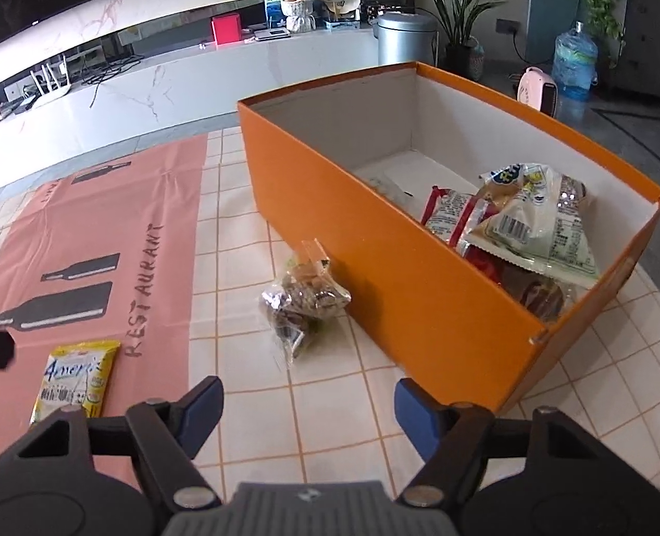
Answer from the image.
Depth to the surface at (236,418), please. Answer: 22.9 cm
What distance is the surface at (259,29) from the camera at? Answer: 155.7 cm
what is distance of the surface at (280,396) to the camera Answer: 24.1 cm
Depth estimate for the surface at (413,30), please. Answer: 129.9 cm
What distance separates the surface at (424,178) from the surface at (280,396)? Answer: 27.9 cm
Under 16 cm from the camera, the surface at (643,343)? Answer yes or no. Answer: No
